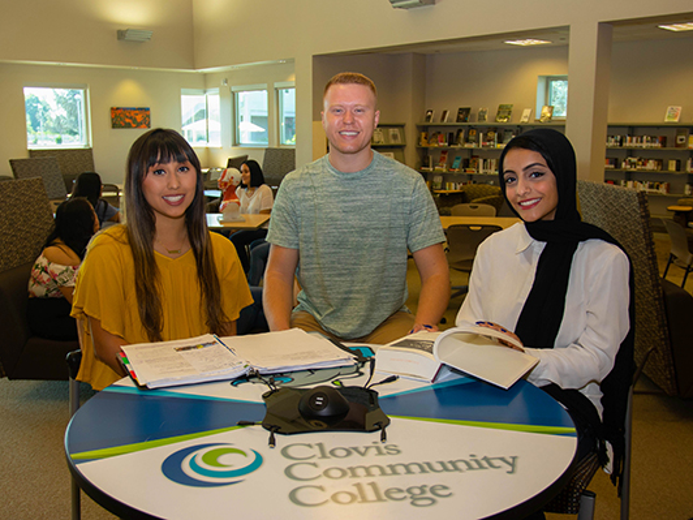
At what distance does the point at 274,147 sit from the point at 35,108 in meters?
4.83

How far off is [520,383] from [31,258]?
3332mm

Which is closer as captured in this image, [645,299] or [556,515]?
[556,515]

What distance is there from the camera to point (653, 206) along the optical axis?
1048cm

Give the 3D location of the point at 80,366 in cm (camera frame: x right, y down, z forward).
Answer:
(-90, 36, 211)

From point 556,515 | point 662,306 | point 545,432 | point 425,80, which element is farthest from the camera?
point 425,80

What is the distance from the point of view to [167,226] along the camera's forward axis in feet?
7.12

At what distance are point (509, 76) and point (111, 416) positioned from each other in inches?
431

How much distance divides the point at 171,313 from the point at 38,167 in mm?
9541

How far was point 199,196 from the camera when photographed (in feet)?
7.22

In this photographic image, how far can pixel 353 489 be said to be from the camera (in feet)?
3.63

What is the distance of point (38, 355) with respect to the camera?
11.6 feet

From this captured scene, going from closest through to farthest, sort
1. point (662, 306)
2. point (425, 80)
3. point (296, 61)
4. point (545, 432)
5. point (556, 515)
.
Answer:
point (545, 432) < point (556, 515) < point (662, 306) < point (296, 61) < point (425, 80)

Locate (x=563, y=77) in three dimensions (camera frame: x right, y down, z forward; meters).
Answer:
(3.73, -3.13, 10.84)

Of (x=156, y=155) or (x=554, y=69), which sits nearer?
(x=156, y=155)

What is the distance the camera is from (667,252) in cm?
890

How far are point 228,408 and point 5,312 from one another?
2.58m

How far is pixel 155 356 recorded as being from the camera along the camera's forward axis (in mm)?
1668

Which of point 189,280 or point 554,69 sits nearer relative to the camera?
point 189,280

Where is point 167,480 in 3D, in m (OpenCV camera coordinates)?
(-0.32, 0.39, 1.13)

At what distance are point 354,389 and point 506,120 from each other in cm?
1023

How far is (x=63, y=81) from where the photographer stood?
493 inches

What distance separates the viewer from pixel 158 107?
13.9m
